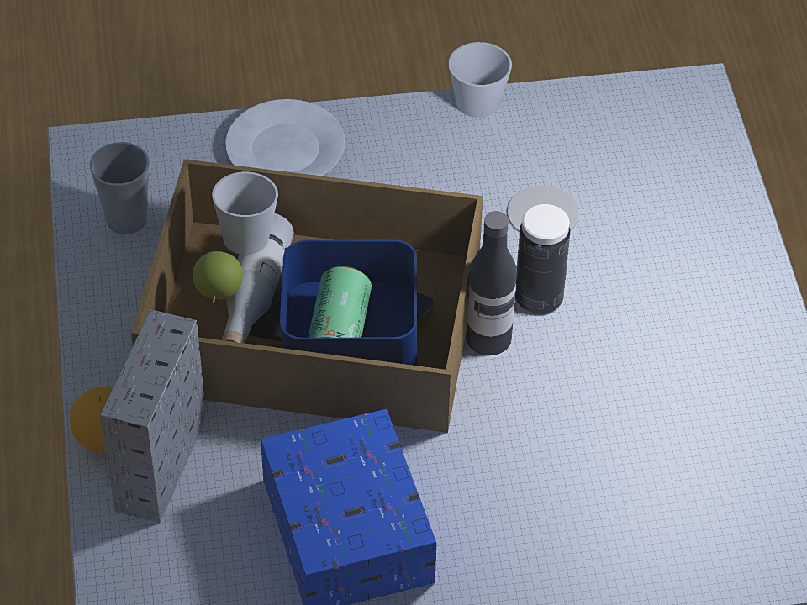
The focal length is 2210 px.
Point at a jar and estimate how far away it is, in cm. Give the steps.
Pixel: (542, 258)
Edges: (518, 256), (566, 260)
Apparent size = √((566 − 518)² + (260 − 256)²) = 48 px
Actual size ≈ 6.3 cm
Distance = focal length × actual size ÷ apparent size = 2210 × 6.3 ÷ 48 = 290.1 cm
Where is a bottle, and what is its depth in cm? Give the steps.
Pixel: (492, 290)
Edges: (469, 281), (515, 284)
Apparent size = √((515 − 469)² + (284 − 281)²) = 46 px
Actual size ≈ 5.8 cm
Distance = focal length × actual size ÷ apparent size = 2210 × 5.8 ÷ 46 = 278.7 cm
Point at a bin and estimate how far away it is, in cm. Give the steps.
Pixel: (384, 302)
Edges: (281, 302), (416, 302)
Apparent size = 416 − 281 = 135 px
Actual size ≈ 17.9 cm
Distance = focal length × actual size ÷ apparent size = 2210 × 17.9 ÷ 135 = 293.0 cm
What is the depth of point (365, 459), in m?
2.664
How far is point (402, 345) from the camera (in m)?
2.761
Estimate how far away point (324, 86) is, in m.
4.447
